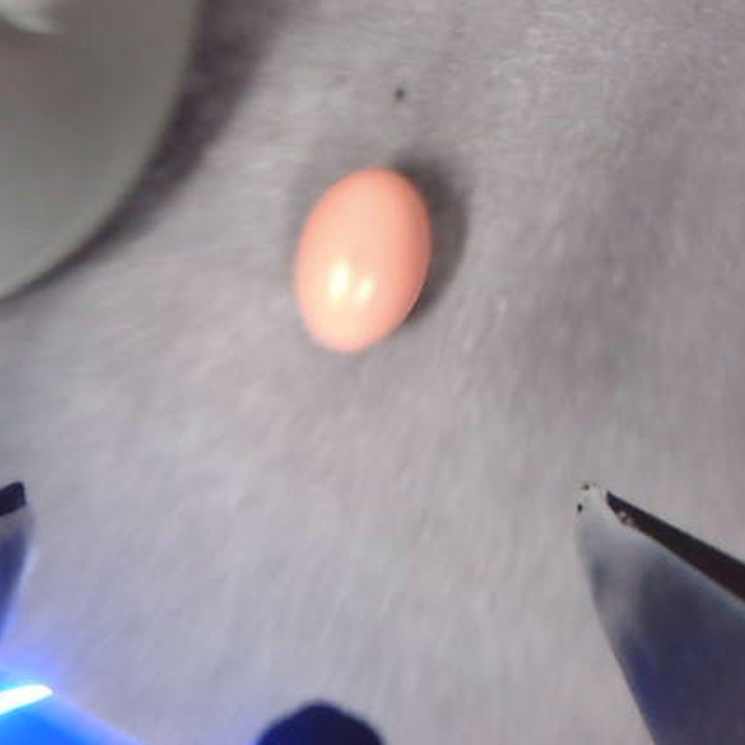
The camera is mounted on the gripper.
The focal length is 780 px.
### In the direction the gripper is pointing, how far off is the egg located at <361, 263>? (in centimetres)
12.5

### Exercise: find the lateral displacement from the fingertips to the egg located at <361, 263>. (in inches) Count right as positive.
0.7

